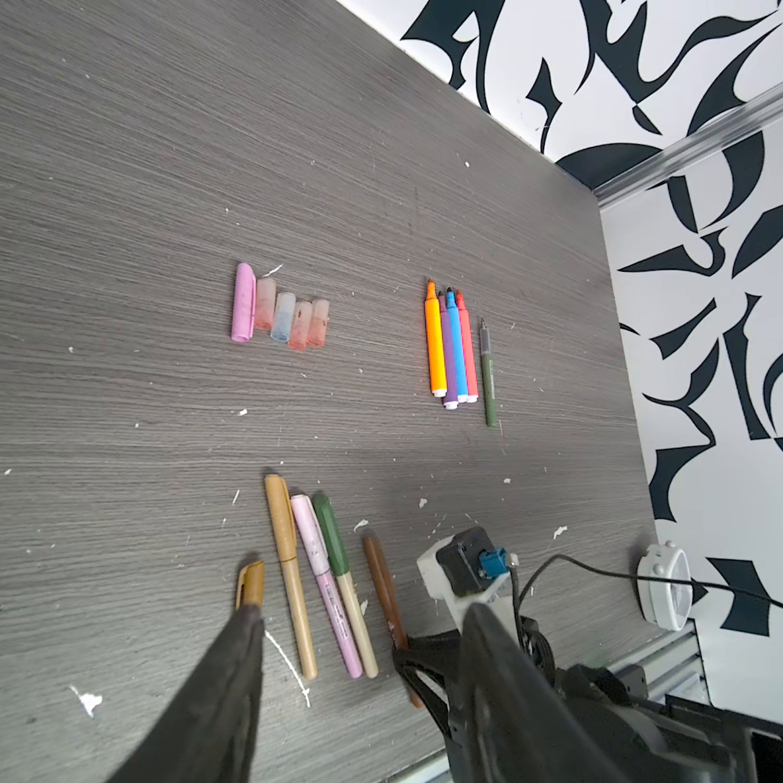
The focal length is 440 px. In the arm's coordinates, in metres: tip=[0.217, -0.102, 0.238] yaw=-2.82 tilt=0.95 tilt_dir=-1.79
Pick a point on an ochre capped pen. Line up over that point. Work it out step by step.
Ochre capped pen: pixel (252, 580)
Going straight down, the gripper lands at: (134, 569)
Offset right in the picture ≈ 0.074 m
Offset up in the picture ≈ -0.010 m
Picture right, in the arm's axes = (cos(yaw), sin(yaw)) = (cos(-2.82), sin(-2.82)) = (-0.949, -0.316)
Picture up, in the arm's axes = (-sin(yaw), cos(yaw)) = (0.316, -0.949)
Move = offset right * picture right + offset up * picture up = 0.074 * (-0.949, -0.316) + (-0.010) * (0.316, -0.949) = (-0.073, -0.014) m
Target = tip + move = (0.217, -0.102) + (-0.073, -0.014) = (0.144, -0.116) m
Distance to move = sqrt((-0.073)^2 + (-0.014)^2) = 0.074 m
Lined up before the move (within 0.02 m)? 0.074 >= 0.02, so no
